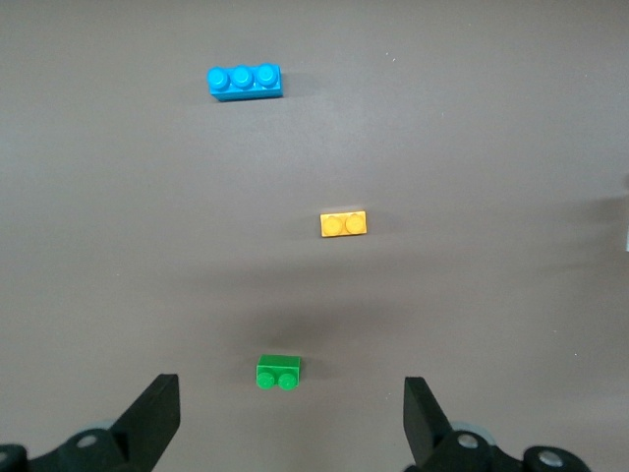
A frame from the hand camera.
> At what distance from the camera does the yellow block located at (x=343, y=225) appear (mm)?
528mm
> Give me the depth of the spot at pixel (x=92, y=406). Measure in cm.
60.9cm
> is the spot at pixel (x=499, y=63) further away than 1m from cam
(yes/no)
no
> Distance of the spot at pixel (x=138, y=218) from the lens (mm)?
564mm
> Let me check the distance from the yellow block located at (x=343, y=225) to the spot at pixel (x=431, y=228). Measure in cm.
14.0cm
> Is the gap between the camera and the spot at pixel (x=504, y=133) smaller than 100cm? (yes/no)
yes
